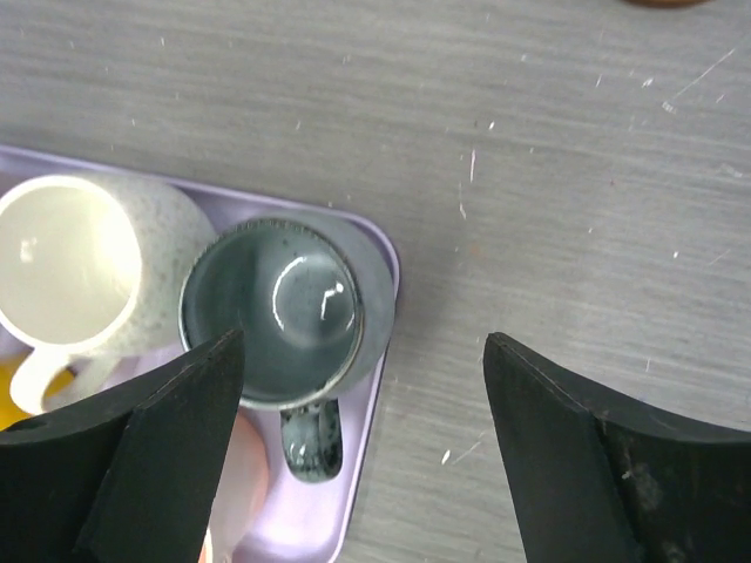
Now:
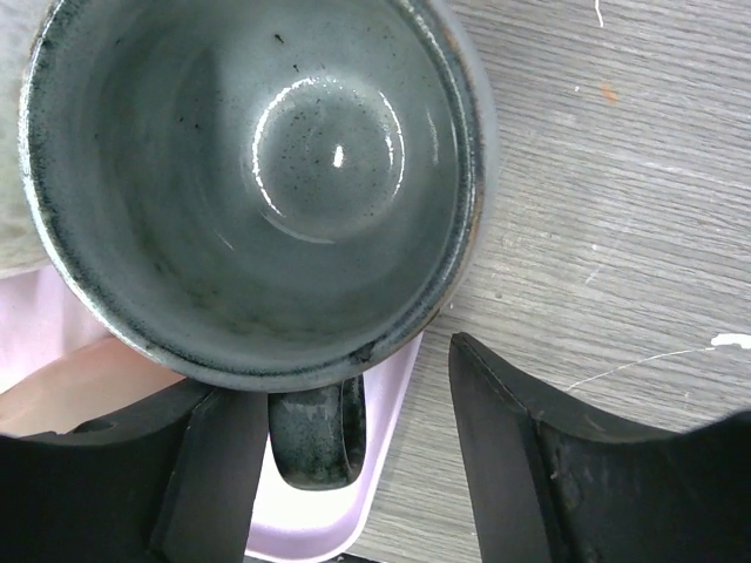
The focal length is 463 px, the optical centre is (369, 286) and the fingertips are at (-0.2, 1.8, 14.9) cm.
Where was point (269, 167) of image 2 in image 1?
[282, 307]
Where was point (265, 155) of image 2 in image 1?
[280, 301]
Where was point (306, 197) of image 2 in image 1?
[303, 323]
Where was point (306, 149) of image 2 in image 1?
[303, 296]
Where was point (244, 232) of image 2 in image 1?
[269, 345]
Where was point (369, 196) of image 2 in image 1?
[339, 319]
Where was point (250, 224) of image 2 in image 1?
[272, 340]
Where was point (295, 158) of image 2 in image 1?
[296, 302]
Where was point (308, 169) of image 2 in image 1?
[304, 307]
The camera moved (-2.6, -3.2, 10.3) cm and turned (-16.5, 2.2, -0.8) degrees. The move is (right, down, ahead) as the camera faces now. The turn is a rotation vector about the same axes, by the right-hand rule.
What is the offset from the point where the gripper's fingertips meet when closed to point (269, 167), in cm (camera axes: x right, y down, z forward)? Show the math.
Match in image 1: (282, 307)
Lens distortion: small
With the camera's turn undone = (282, 307) rotated by (16.5, -2.2, 0.8) degrees = (261, 170)
Disparity in x = 261 − 269 = -8 px, too small to triangulate
Depth by eye ≈ 14.2 cm
Right of the camera = (x − centre x) × depth / focal length = (269 − 369) × 14.2 / 463 = -3.1 cm
Down from the camera = (y − centre y) × depth / focal length = (167 − 286) × 14.2 / 463 = -3.6 cm
Offset = (right, down, depth) − fingertips = (-3.1, -3.6, 14.2) − (-0.2, 1.8, 14.9) = (-2.9, -5.4, -0.7) cm
Would closing now pinch that exact spot? no
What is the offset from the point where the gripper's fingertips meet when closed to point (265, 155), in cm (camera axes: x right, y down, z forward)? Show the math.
Match in image 1: (280, 301)
Lens distortion: small
With the camera's turn undone = (280, 301) rotated by (16.5, -2.2, 0.8) degrees = (259, 163)
Disparity in y = 163 − 155 = 8 px, too small to triangulate
Depth by eye ≈ 14.1 cm
Right of the camera = (x − centre x) × depth / focal length = (265 − 369) × 14.1 / 463 = -3.2 cm
Down from the camera = (y − centre y) × depth / focal length = (155 − 286) × 14.1 / 463 = -4.0 cm
Offset = (right, down, depth) − fingertips = (-3.2, -4.0, 14.1) − (-0.2, 1.8, 14.9) = (-3.0, -5.8, -0.8) cm
Would closing now pinch that exact spot? no
